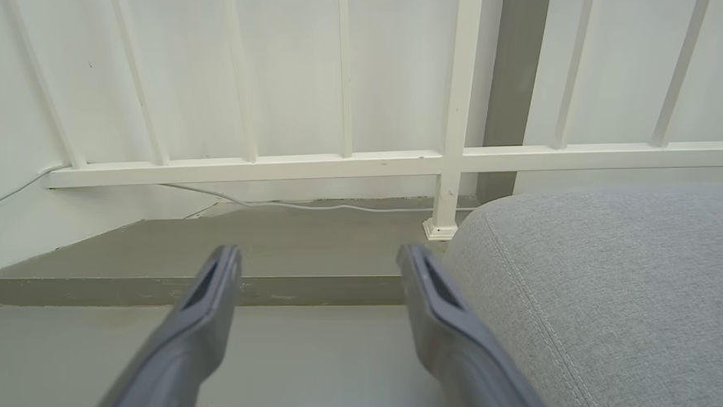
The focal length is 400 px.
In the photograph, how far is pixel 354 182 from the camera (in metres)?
1.043

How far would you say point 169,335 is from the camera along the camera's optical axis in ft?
0.239

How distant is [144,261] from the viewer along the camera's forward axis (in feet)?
2.599

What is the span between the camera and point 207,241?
34.05 inches

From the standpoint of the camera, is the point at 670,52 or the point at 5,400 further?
the point at 670,52

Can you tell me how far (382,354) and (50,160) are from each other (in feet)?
2.572

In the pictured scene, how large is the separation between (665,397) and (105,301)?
34.77 inches

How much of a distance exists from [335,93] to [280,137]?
0.178 meters

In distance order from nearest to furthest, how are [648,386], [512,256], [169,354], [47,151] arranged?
[169,354] < [648,386] < [512,256] < [47,151]

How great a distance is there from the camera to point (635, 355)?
27.2 centimetres

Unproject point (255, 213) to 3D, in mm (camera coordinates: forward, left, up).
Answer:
(992, 268, -25)

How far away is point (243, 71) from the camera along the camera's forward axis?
0.717 metres

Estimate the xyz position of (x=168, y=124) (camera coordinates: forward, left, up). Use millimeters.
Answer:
(956, 481, 200)

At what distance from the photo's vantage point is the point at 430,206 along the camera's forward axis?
0.996 meters

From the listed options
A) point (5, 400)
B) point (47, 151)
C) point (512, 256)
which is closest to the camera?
point (512, 256)

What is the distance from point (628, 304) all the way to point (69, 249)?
100.8 cm

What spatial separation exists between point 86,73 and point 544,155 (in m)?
0.930

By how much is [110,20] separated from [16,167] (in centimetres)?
36.1

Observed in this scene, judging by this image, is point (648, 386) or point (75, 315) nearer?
point (648, 386)

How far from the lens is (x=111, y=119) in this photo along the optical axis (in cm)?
83.8

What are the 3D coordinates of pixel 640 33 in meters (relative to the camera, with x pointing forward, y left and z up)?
(0.785, -0.497, 0.303)

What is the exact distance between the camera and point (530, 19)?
34.41 inches

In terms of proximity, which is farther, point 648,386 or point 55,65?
point 55,65
